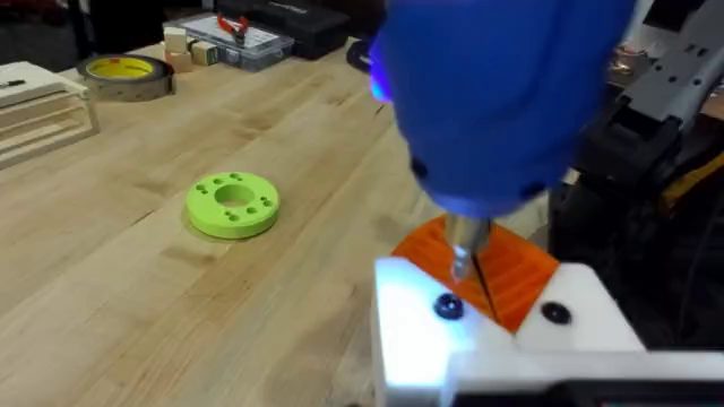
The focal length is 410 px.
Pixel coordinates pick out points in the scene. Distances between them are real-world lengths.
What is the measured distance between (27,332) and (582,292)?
0.340 metres

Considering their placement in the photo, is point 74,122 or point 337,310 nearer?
point 337,310

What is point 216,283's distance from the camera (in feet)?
1.129

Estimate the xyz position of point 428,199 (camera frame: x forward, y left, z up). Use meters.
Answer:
(0.497, -0.084, 0.010)

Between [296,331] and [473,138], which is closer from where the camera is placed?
[473,138]

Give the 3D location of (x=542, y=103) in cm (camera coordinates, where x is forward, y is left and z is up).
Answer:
(7.3, -3.3, 1.9)

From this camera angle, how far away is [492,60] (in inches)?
2.74

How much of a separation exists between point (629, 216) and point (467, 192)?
436mm

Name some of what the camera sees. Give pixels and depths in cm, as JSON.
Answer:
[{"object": "holder", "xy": [453, 329], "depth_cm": 11.4}]

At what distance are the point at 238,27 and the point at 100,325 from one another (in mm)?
617

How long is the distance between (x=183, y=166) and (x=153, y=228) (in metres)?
0.106

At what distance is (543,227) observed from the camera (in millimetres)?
486

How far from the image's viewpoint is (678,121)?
1.274 ft

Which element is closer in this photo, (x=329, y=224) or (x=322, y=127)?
(x=329, y=224)

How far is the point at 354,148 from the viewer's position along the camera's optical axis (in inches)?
22.11

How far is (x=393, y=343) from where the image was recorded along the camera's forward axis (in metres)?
0.110

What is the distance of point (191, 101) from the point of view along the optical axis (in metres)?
0.587

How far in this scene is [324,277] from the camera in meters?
0.369
